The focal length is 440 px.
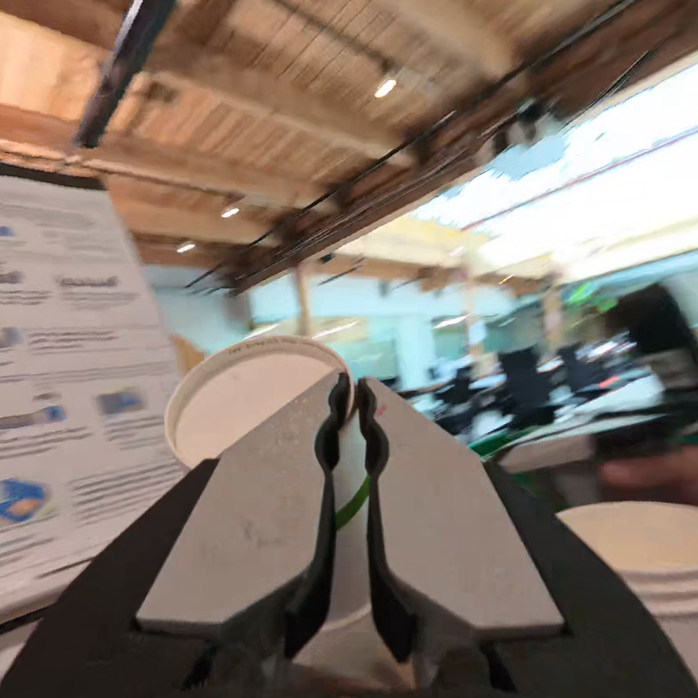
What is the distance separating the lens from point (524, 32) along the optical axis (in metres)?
3.940

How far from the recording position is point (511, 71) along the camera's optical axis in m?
4.033

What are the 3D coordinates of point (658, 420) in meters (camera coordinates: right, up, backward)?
(0.194, -0.049, -0.270)

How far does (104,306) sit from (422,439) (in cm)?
48.2

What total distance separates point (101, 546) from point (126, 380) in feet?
0.546

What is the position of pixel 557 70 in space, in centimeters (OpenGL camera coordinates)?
(179.4, 228.1, -422.4)

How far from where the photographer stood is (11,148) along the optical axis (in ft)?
12.675

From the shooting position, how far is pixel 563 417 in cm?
223.7

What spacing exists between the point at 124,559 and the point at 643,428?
11.84 inches

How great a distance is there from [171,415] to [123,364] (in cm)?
35.9

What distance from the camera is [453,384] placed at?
4.094 meters

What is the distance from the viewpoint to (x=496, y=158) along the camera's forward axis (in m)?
3.930

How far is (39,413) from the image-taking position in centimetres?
38.6

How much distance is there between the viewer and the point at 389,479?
0.086 meters

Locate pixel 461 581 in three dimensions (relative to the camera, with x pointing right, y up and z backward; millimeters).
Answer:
(18, -38, -65)

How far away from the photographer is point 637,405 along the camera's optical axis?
1.004ft
